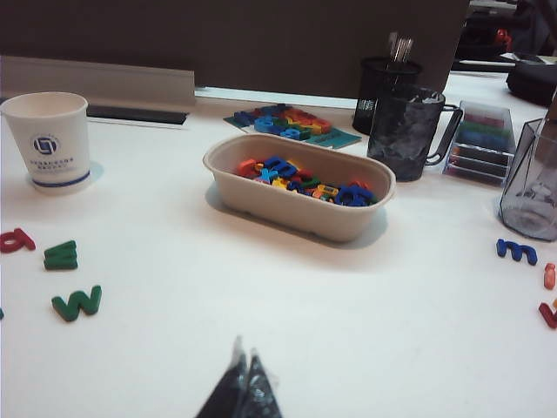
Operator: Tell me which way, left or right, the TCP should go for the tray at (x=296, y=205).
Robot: Right.
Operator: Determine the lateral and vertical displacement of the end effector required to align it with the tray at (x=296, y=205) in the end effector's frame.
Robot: 0.6 inches right and 4.0 inches down.
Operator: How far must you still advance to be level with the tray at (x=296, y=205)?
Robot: 9.4 inches.
